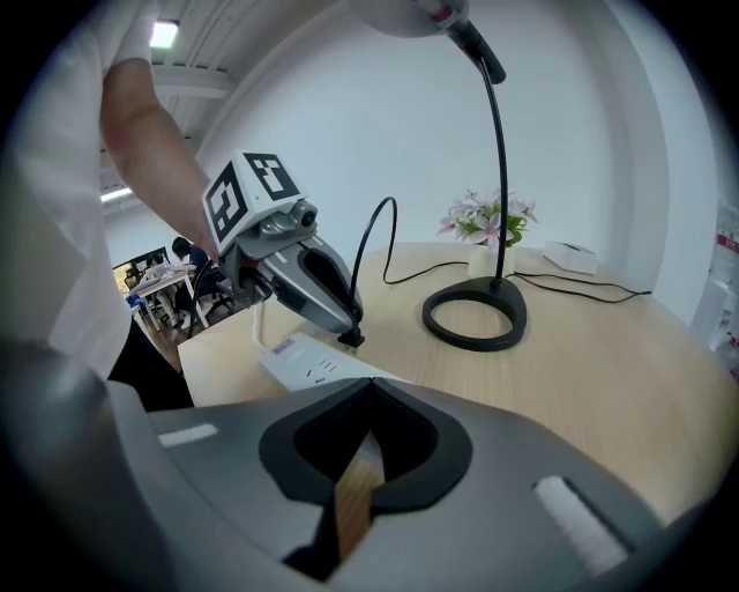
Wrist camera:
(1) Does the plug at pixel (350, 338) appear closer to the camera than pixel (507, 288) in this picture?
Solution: yes
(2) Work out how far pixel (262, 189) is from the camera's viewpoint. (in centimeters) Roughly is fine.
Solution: The camera is 13cm from pixel (262, 189).
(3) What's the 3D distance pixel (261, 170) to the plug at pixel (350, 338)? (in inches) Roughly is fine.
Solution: Around 7in, point to point.
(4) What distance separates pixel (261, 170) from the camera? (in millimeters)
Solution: Pixel (261, 170) sits about 128mm away.
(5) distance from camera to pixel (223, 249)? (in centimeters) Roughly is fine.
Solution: Somewhere near 13cm.
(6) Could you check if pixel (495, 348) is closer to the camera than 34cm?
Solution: yes
